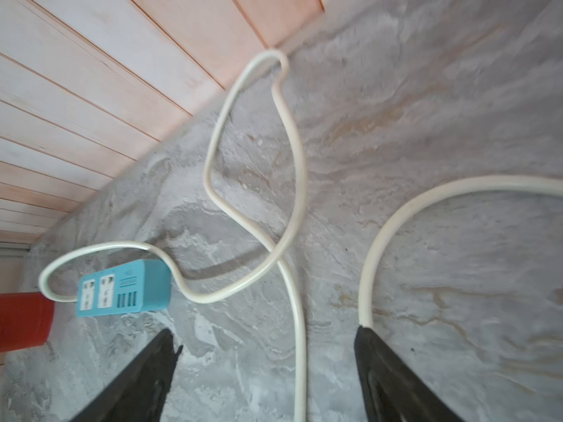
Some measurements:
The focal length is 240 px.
Prompt: Between the point at (389, 255) and the point at (308, 372), how far is it?
A. 177 millimeters
B. 93 millimeters
Response: B. 93 millimeters

Prompt: From this vantage point, how far off is the point at (212, 50)?
A. 461 millimeters
B. 1487 millimeters
C. 257 millimeters
D. 828 millimeters
Response: C. 257 millimeters

Prompt: How big is the depth gap between the point at (128, 341) and the point at (308, 372)?
A. 325 millimeters
B. 116 millimeters
C. 69 millimeters
D. 194 millimeters
Response: B. 116 millimeters

Prompt: Please determine how far apart the point at (215, 19) and the point at (131, 104) are.
A. 162 millimeters
B. 77 millimeters
C. 53 millimeters
D. 112 millimeters
Response: A. 162 millimeters

Prompt: Compute the depth of the point at (250, 235) in camera coordinates.
A. 99 millimeters
B. 46 millimeters
C. 213 millimeters
D. 461 millimeters
Response: C. 213 millimeters

